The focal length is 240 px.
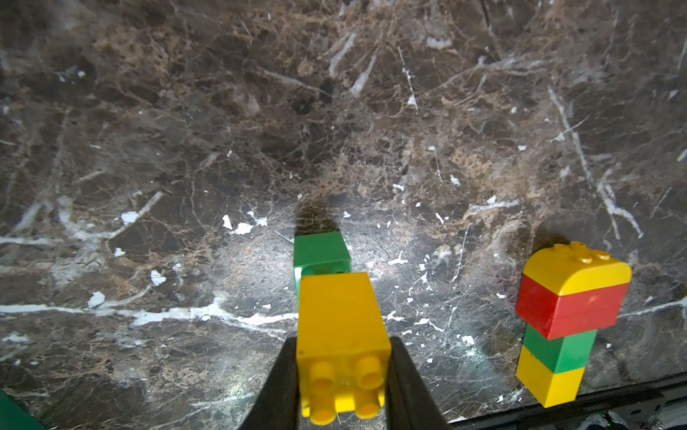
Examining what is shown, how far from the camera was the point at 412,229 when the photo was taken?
175mm

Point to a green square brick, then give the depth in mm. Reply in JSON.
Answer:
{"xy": [321, 251], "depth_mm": 140}

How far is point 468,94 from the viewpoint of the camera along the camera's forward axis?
15.3 cm

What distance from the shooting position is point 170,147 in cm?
13.4

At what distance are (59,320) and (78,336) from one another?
0.014m

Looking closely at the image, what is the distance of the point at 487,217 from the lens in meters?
0.183

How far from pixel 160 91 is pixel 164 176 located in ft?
0.139

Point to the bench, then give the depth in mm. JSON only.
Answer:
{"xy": [185, 111], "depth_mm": 130}

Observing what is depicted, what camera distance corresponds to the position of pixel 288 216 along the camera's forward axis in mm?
157

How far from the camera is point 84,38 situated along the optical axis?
0.377ft

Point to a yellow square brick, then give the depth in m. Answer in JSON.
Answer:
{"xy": [340, 316], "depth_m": 0.091}

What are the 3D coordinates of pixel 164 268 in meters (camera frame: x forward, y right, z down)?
(0.153, -0.112, 0.032)

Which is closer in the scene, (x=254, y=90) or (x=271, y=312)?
(x=254, y=90)

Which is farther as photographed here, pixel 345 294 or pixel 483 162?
pixel 483 162

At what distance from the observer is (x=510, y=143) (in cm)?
16.8

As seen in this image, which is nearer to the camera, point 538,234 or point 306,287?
point 306,287

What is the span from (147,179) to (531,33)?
245 millimetres

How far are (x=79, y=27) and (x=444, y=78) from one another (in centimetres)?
19.1

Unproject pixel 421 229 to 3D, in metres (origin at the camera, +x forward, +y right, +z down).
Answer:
(0.177, 0.060, 0.010)

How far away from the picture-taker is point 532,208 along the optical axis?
188 mm
